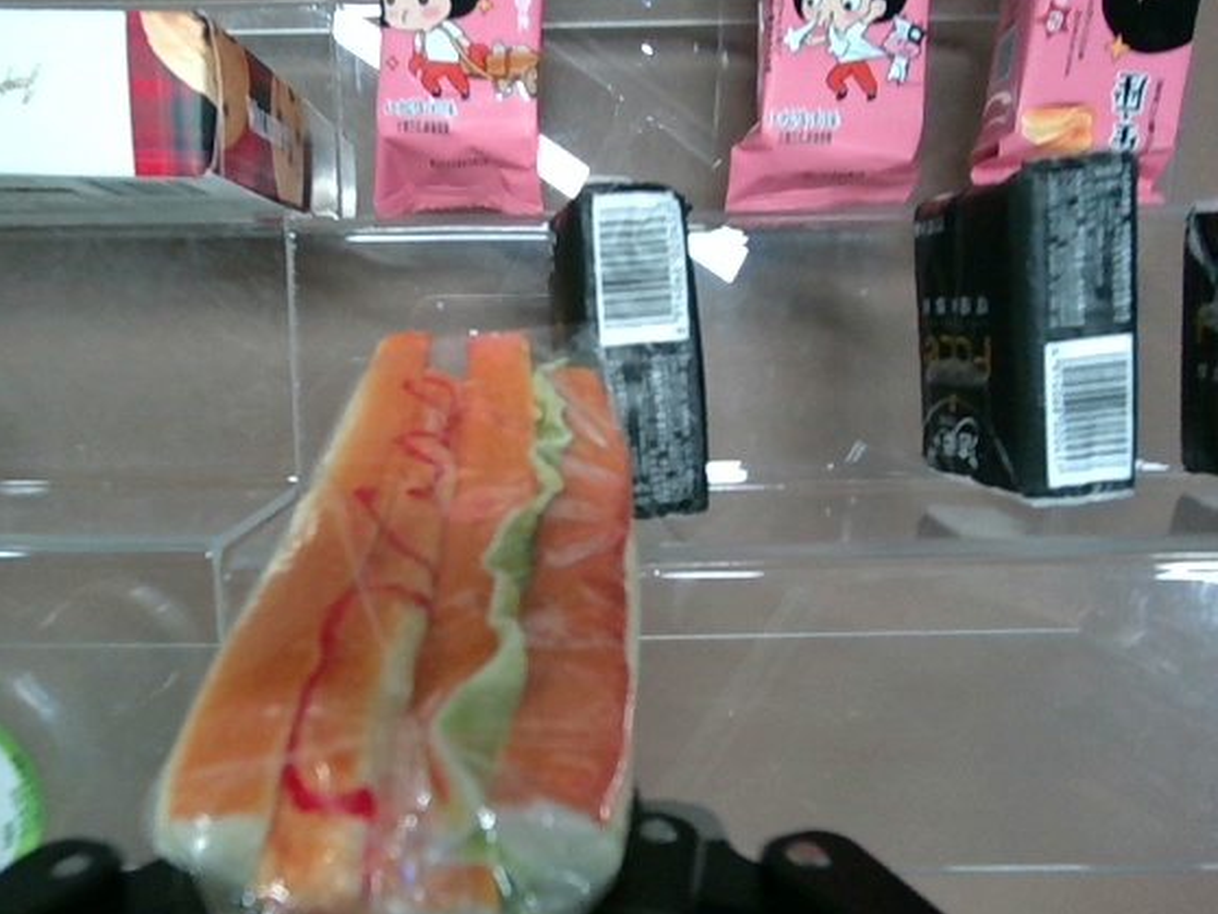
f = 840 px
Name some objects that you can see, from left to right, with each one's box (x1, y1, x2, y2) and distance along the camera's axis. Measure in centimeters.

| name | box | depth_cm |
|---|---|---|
| black box | [550, 183, 709, 517] | 17.8 |
| black box | [915, 153, 1137, 500] | 18.0 |

